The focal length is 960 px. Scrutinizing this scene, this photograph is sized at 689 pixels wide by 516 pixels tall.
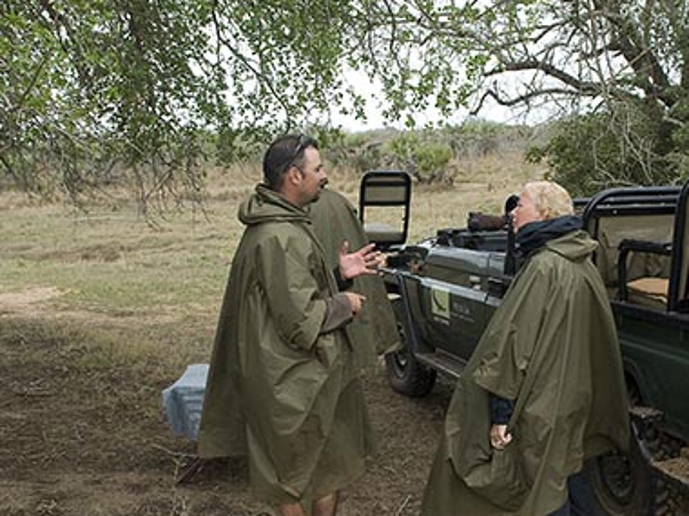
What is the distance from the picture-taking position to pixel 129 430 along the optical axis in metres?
6.46

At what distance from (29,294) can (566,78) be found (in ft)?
26.7

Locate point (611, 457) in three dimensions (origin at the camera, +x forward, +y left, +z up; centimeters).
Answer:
(451, -128, -95)

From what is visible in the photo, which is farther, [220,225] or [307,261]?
[220,225]

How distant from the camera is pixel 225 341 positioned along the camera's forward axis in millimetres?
3970

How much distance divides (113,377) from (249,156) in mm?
2170

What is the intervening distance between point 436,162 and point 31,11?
23780mm

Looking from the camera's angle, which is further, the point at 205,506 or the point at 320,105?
the point at 320,105

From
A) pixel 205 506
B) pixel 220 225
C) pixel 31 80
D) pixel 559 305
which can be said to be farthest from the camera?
pixel 220 225

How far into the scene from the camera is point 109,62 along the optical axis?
5095mm

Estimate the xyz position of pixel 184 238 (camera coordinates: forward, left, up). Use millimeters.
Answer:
(21191, 3430, 427)

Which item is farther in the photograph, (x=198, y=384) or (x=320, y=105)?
(x=320, y=105)

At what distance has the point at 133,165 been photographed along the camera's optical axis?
6.63 metres

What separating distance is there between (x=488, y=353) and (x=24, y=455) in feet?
11.6

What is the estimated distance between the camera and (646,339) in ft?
13.7

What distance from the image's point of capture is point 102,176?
256 inches

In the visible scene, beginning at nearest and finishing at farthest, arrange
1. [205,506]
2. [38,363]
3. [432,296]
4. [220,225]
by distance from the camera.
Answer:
[205,506] → [432,296] → [38,363] → [220,225]

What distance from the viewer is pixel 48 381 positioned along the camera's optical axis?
309 inches

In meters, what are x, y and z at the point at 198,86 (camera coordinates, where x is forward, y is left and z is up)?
(6.88, 1.01, 1.20)

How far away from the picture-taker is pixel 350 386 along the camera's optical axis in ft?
12.9

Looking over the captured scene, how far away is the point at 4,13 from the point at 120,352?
4.31m

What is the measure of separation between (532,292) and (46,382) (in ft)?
17.5

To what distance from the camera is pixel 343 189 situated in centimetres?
2991
